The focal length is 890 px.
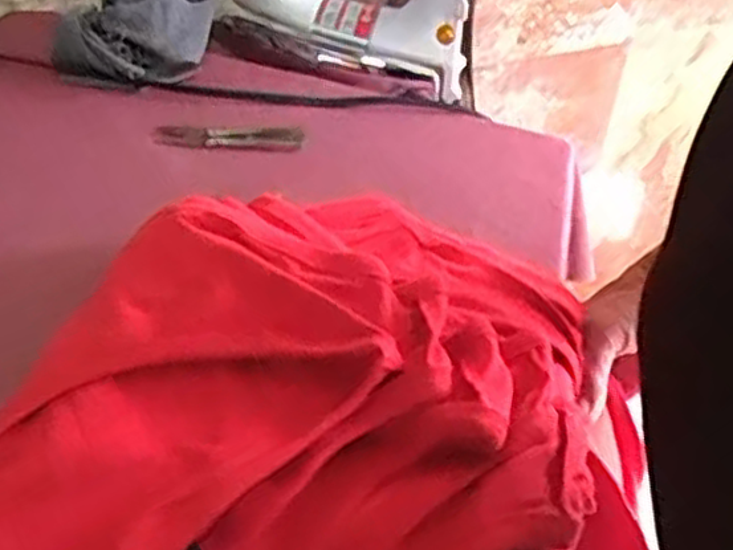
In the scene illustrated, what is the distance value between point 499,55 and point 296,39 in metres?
0.222

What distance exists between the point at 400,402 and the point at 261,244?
0.354ft

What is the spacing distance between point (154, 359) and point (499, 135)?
14.67 inches

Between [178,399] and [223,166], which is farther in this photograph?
[223,166]

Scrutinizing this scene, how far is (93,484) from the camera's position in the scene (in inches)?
12.97

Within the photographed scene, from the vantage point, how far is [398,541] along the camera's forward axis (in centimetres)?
36.1

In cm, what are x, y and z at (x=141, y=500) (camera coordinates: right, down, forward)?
(-8.4, 8.4, 32.9)

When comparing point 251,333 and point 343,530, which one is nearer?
point 343,530

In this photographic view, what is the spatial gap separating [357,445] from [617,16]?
0.698m

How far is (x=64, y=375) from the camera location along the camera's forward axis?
0.371 metres

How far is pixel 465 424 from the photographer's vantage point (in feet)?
1.273

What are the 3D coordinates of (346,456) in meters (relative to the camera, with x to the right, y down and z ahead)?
(-0.009, 0.076, 0.377)

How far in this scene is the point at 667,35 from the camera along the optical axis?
0.979 meters

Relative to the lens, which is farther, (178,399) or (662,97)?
(662,97)

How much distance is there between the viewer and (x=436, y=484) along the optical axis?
0.381 metres

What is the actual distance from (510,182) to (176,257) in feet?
0.931

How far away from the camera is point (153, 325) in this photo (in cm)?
39.6

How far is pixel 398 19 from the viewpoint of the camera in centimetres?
73.2

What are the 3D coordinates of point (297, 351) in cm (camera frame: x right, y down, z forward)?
(-3.1, 3.5, 40.1)

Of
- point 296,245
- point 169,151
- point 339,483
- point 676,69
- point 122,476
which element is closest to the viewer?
point 122,476

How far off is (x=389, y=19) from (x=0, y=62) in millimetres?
310

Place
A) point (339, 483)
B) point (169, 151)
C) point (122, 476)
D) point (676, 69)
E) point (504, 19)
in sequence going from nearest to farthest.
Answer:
point (122, 476), point (339, 483), point (169, 151), point (504, 19), point (676, 69)

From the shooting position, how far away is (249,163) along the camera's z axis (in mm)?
605
